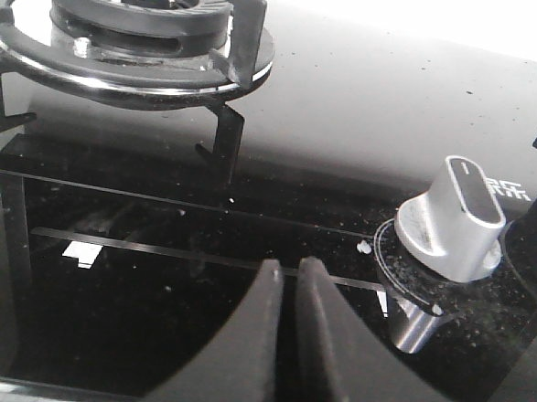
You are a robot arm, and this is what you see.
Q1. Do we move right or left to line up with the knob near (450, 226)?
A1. right

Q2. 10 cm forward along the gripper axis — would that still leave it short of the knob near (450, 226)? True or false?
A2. False.

